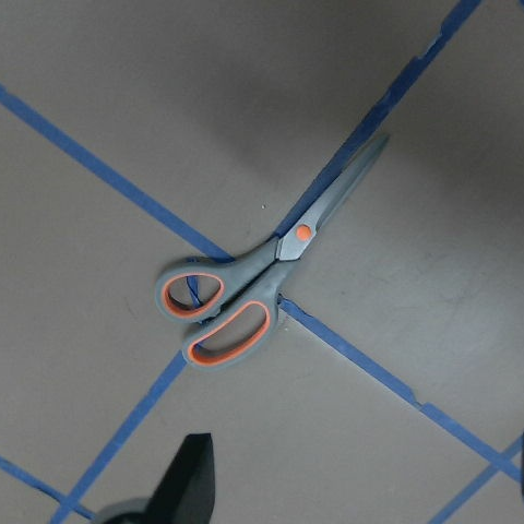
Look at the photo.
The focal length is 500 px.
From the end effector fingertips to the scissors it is 156 mm.
